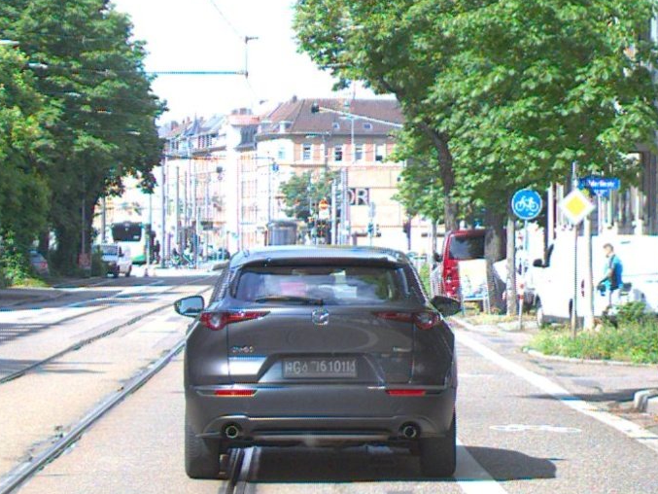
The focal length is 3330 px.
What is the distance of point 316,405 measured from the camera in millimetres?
20684

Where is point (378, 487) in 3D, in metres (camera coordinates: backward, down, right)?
(-21.39, 1.54, 0.32)

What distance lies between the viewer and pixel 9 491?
2111 cm

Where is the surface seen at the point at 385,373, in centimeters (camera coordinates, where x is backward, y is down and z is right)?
(-2096, 79, 35)

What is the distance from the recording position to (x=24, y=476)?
72.8 feet

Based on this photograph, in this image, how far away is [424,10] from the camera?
7368 centimetres

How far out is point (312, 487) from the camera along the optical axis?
21494 mm

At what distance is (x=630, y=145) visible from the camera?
5230 centimetres

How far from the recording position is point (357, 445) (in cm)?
2089

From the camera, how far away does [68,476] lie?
22255 millimetres

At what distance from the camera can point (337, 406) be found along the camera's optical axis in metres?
20.7
